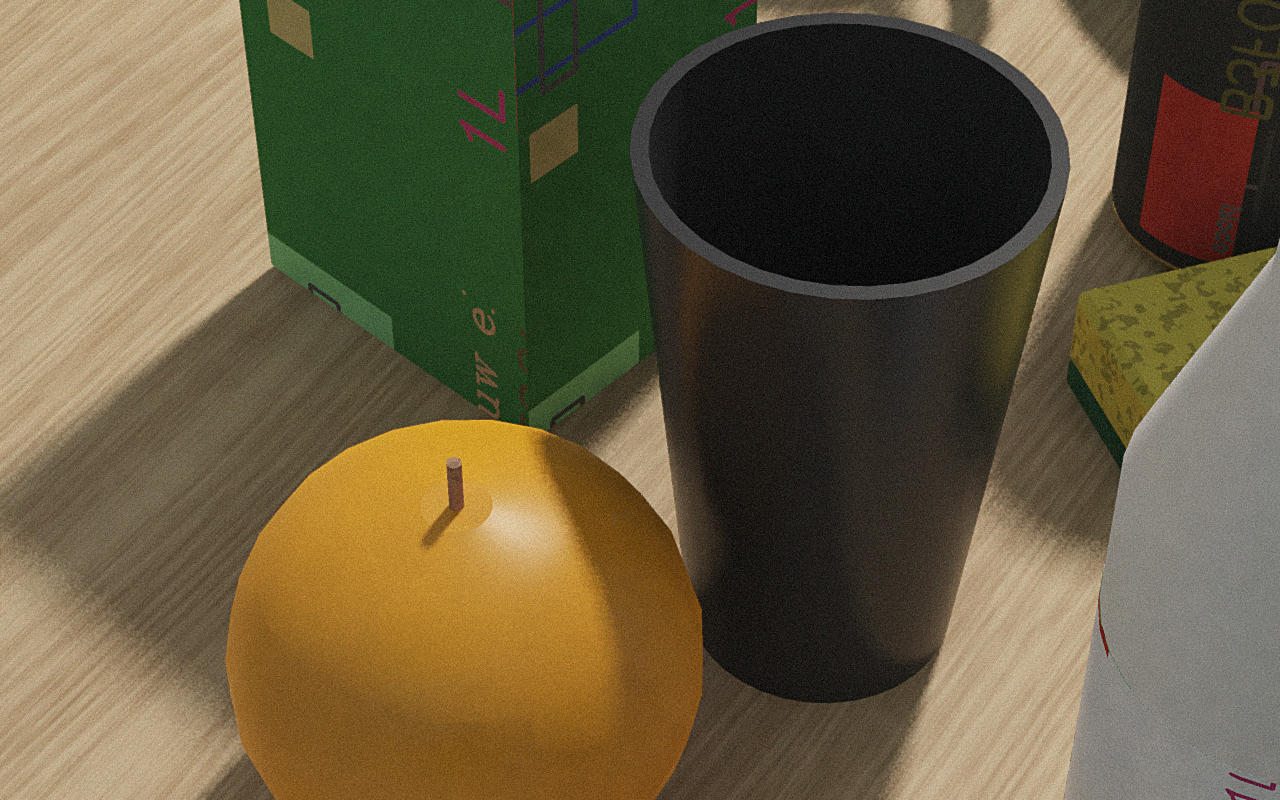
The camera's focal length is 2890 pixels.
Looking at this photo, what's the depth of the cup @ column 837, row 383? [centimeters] about 46.4 centimetres
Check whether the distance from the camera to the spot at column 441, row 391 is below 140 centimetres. yes
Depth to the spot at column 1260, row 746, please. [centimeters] about 37.7 centimetres
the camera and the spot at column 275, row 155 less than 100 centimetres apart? yes
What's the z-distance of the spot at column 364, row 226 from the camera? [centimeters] about 58.2 centimetres
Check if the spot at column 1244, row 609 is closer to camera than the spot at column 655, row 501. yes
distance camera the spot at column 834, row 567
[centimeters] about 50.3 centimetres
